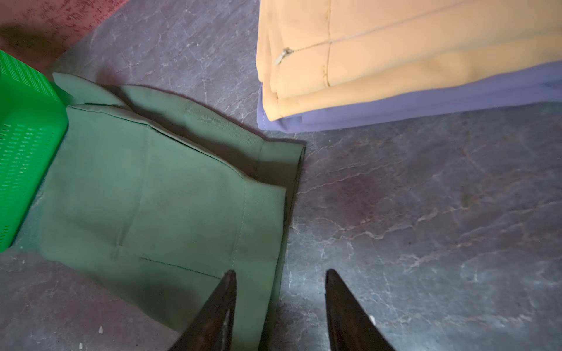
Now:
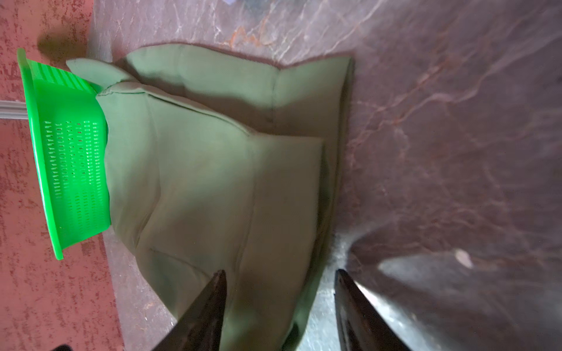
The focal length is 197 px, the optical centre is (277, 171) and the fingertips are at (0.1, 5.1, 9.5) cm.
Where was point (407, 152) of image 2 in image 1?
[352, 256]
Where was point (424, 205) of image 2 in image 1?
[357, 287]
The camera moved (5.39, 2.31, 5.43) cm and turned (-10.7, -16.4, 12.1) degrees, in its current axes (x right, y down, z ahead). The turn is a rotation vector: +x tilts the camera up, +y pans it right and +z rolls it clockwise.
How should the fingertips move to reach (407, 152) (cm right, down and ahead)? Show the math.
Same point in image 1: (352, 256)
Lens distortion: small, but non-square pixels can throw off triangulation
Depth ≈ 7.9 cm
Right of the camera = (x - centre x) × depth / focal length = (407 - 277) × 7.9 / 197 = 5.2 cm
Down from the camera = (y - centre y) × depth / focal length = (152 - 171) × 7.9 / 197 = -0.8 cm
Offset = (right, down, depth) - fingertips = (5.2, -0.8, 7.9) - (0.1, 5.1, 9.5) = (5.1, -5.9, -1.6) cm
Would closing now pinch that exact spot? no
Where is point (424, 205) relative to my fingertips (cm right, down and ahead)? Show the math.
Same point in image 1: (357, 287)
Lens distortion: small, but non-square pixels can throw off triangulation
Depth ≈ 7.7 cm
Right of the camera = (x - centre x) × depth / focal length = (424 - 277) × 7.7 / 197 = 5.7 cm
Down from the camera = (y - centre y) × depth / focal length = (205 - 171) × 7.7 / 197 = 1.3 cm
Offset = (right, down, depth) - fingertips = (5.7, 1.3, 7.7) - (0.1, 5.1, 9.5) = (5.6, -3.8, -1.8) cm
Would closing now pinch that exact spot? no
